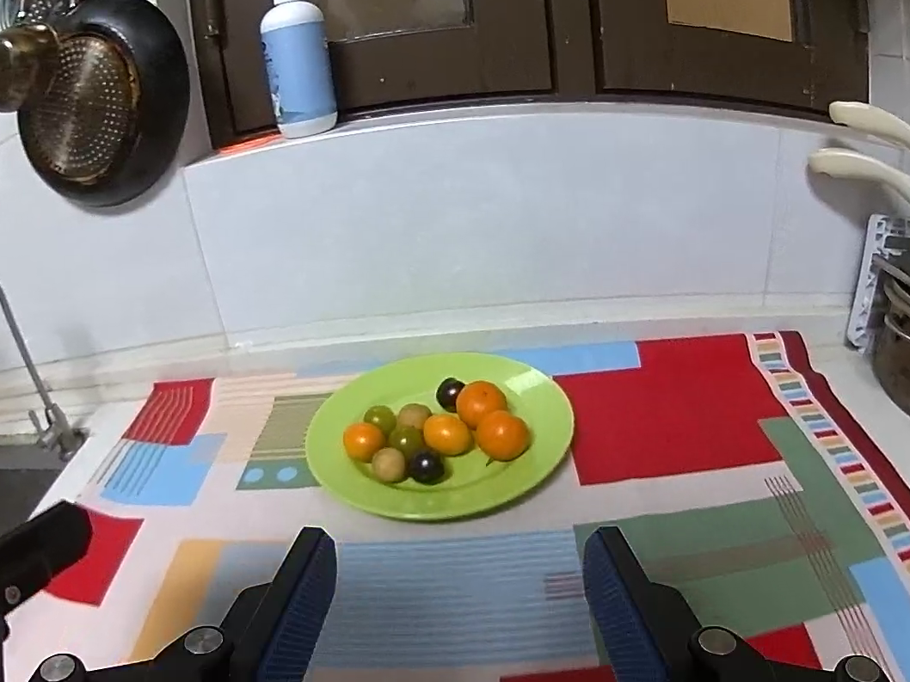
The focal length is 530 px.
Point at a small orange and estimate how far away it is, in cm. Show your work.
Location: (501, 433)
Opposite edges: (484, 417), (521, 454)
Apparent size = √((521 − 484)² + (454 − 417)²) = 52 px
Real size ≈ 3.9 cm
Distance from the camera = focal length × real size / apparent size = 530 × 3.9 / 52 = 39.8 cm
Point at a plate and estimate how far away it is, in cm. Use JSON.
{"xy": [477, 484], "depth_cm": 37.7}
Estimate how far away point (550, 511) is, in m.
0.364
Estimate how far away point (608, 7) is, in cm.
40.5
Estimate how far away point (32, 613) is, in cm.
28.7
